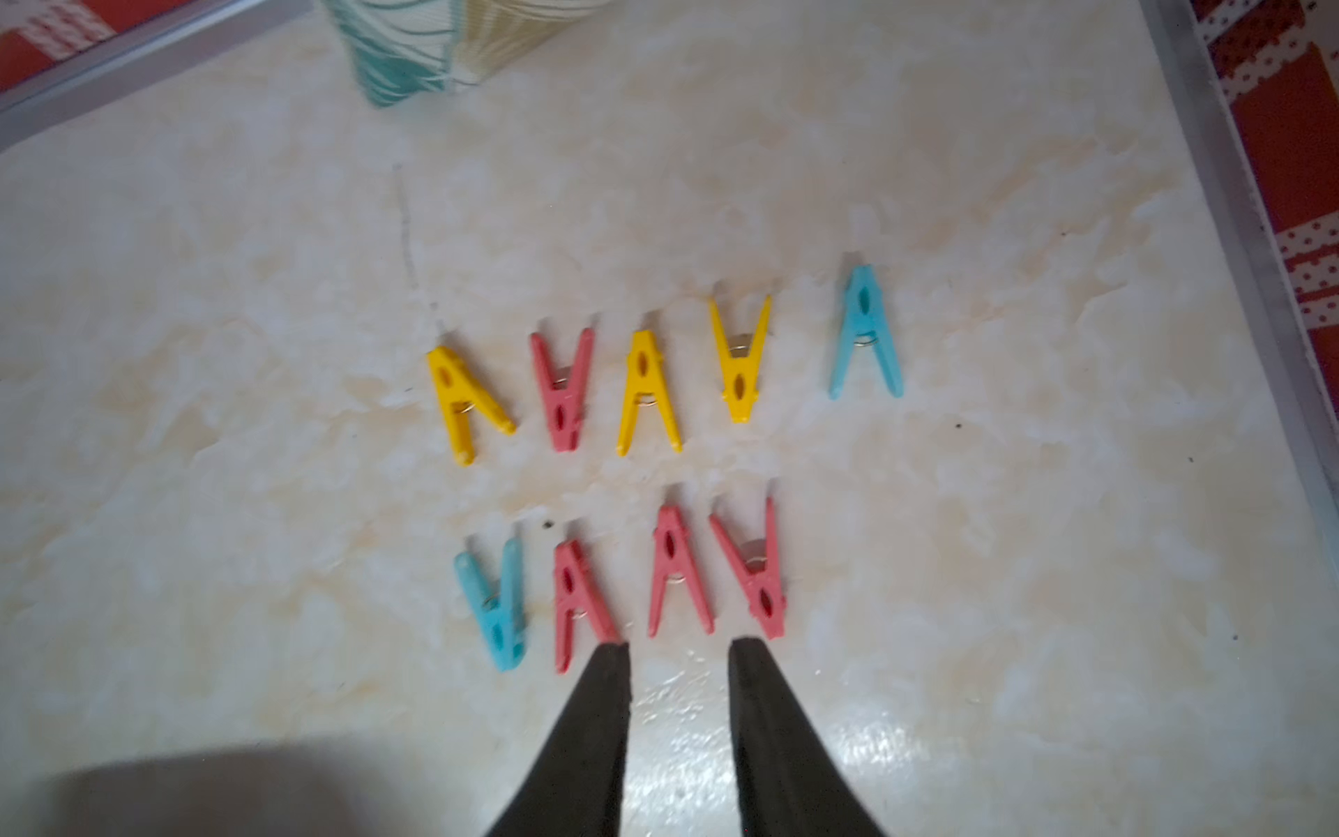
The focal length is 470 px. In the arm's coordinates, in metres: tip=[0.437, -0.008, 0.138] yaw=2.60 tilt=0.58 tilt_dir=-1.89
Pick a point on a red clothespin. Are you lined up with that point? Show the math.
Red clothespin: pixel (676, 565)
Going straight down, the gripper lands at: (712, 557)
Gap right in the image ≈ -0.015 m
Gap up in the image ≈ -0.002 m
Image right, in the arm's axes = (cos(yaw), sin(yaw)) = (cos(2.60), sin(2.60)) = (-0.857, 0.516)
Image up, in the arm's axes = (-sin(yaw), cos(yaw)) = (-0.516, -0.857)
Move = gap right * image right + gap up * image up = -0.015 * (-0.857, 0.516) + (-0.002) * (-0.516, -0.857) = (0.014, -0.006) m
New position = tip + move = (0.437, -0.008) + (0.014, -0.006) = (0.451, -0.014) m
Length of the move = sqrt(0.014^2 + (-0.006)^2) = 0.015 m
Lined up (within 0.02 m)? 0.015 < 0.02, so yes
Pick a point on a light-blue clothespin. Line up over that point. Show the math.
Light-blue clothespin: pixel (862, 326)
Going straight down, the gripper lands at: (712, 557)
Gap right in the image ≈ 0.066 m
Gap up in the image ≈ 0.097 m
Image right, in the arm's axes = (cos(yaw), sin(yaw)) = (cos(2.60), sin(2.60)) = (-0.857, 0.516)
Image up, in the arm's axes = (-sin(yaw), cos(yaw)) = (-0.516, -0.857)
Move = gap right * image right + gap up * image up = 0.066 * (-0.857, 0.516) + 0.097 * (-0.516, -0.857) = (-0.107, -0.049) m
New position = tip + move = (0.437, -0.008) + (-0.107, -0.049) = (0.330, -0.057) m
Length of the move = sqrt((-0.107)^2 + (-0.049)^2) = 0.118 m
Already lined up (within 0.02 m)? 0.118 >= 0.02, so no
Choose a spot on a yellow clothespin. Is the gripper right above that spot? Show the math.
Yellow clothespin: pixel (462, 393)
Going straight down, the gripper lands at: (712, 557)
Gap right in the image ≈ -0.121 m
Gap up in the image ≈ 0.072 m
Image right, in the arm's axes = (cos(yaw), sin(yaw)) = (cos(2.60), sin(2.60)) = (-0.857, 0.516)
Image up, in the arm's axes = (-sin(yaw), cos(yaw)) = (-0.516, -0.857)
Move = gap right * image right + gap up * image up = -0.121 * (-0.857, 0.516) + 0.072 * (-0.516, -0.857) = (0.067, -0.124) m
New position = tip + move = (0.437, -0.008) + (0.067, -0.124) = (0.504, -0.132) m
Length of the move = sqrt(0.067^2 + (-0.124)^2) = 0.141 m
Lined up (within 0.02 m)? 0.141 >= 0.02, so no
